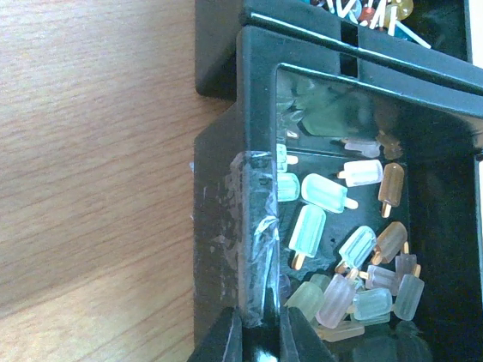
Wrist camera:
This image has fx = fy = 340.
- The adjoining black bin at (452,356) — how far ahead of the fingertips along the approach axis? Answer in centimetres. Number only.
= 4.2
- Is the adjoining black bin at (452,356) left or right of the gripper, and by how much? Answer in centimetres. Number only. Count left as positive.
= -9.1
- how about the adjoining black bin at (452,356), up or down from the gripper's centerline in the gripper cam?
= down
